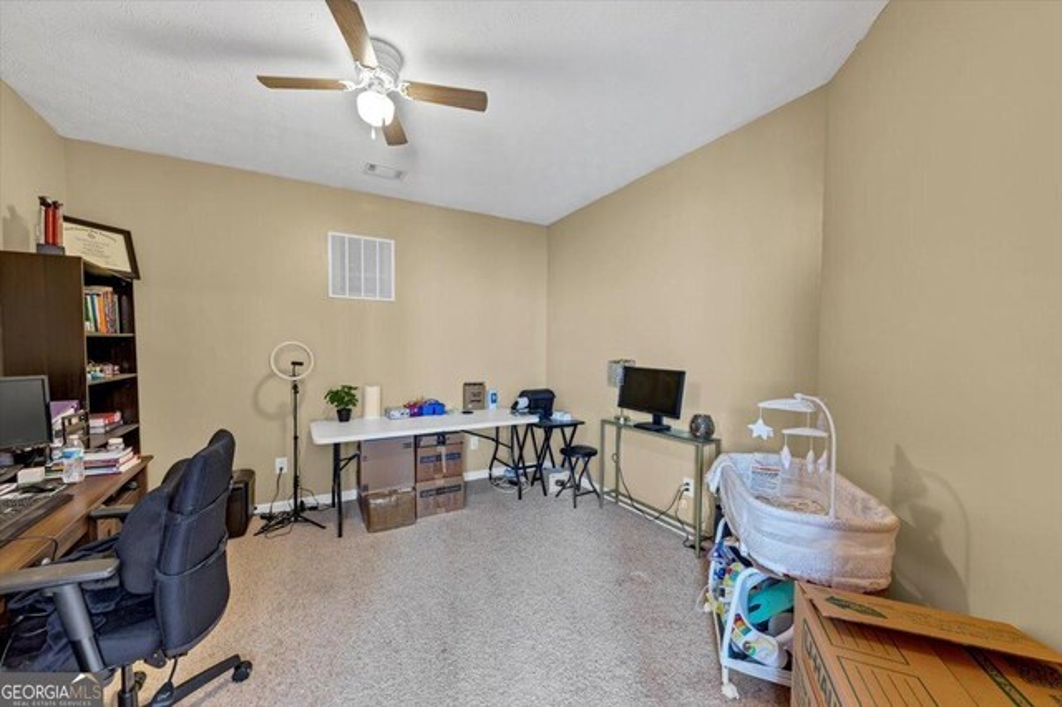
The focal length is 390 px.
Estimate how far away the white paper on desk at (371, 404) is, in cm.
341.8
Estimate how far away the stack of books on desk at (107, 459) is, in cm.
200.2
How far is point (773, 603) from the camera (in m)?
1.604
